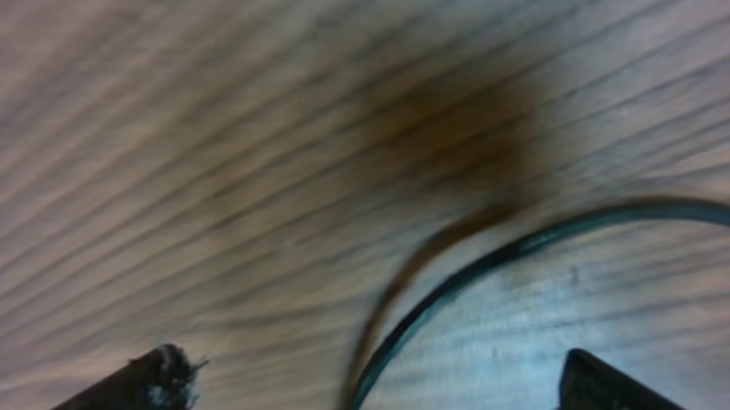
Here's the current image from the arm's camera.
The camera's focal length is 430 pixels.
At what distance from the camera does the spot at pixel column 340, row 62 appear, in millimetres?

111 mm

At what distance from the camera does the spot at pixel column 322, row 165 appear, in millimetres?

119 mm

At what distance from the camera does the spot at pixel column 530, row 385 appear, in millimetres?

129 mm

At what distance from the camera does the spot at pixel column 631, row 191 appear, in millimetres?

108 mm

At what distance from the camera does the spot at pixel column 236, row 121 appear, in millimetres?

120 mm

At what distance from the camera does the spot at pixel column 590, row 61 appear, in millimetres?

101 mm

